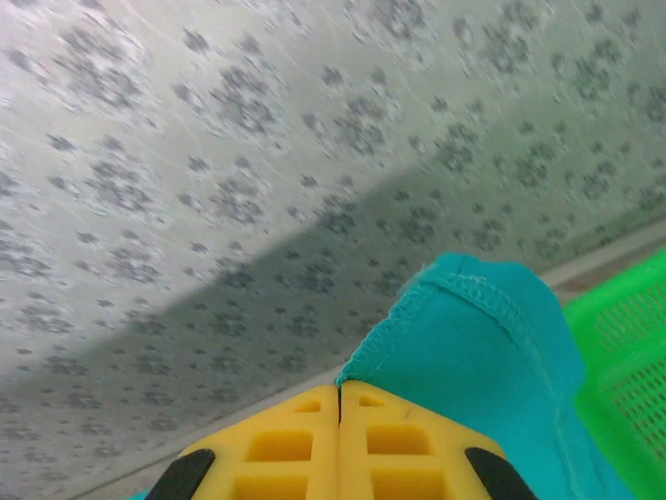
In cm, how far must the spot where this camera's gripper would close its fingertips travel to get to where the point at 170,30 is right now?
23.4

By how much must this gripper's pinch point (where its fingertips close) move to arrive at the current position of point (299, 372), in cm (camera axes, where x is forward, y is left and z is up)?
(46.4, 4.9, -13.2)

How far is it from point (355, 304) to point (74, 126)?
12.47 inches

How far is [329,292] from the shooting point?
1.450 feet

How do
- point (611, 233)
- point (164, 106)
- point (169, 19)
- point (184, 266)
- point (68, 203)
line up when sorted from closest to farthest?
point (169, 19) → point (164, 106) → point (68, 203) → point (184, 266) → point (611, 233)

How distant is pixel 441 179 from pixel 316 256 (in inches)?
5.39

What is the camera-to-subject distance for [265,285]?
414mm

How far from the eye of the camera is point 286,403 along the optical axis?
0.081 metres

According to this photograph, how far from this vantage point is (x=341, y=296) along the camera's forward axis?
451 millimetres

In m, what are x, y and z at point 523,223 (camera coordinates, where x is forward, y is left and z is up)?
(0.423, -0.198, 0.028)

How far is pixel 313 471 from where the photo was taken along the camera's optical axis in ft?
0.191

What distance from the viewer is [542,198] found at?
0.401 metres

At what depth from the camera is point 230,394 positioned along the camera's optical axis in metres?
0.564

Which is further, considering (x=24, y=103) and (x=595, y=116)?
(x=595, y=116)

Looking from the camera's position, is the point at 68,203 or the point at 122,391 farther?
the point at 122,391

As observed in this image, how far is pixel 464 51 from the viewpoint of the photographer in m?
0.275

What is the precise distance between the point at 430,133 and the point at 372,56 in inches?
3.23

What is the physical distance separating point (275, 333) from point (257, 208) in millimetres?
193

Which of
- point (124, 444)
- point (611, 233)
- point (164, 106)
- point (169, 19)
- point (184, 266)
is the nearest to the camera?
point (169, 19)

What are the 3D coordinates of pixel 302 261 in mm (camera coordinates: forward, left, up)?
(398, 31, -11)

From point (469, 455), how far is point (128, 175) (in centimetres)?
30.1

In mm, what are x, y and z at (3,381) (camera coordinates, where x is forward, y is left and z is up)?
(442, 363, -144)

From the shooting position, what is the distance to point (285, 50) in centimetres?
25.3

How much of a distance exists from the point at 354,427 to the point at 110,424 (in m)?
0.620

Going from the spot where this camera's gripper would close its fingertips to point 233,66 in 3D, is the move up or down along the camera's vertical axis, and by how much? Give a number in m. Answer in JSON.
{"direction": "up", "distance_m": 0.151}

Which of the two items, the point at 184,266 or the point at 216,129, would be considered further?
the point at 184,266

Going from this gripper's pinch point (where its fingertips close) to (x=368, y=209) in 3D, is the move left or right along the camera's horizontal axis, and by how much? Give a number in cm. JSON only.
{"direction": "right", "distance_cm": 3.0}
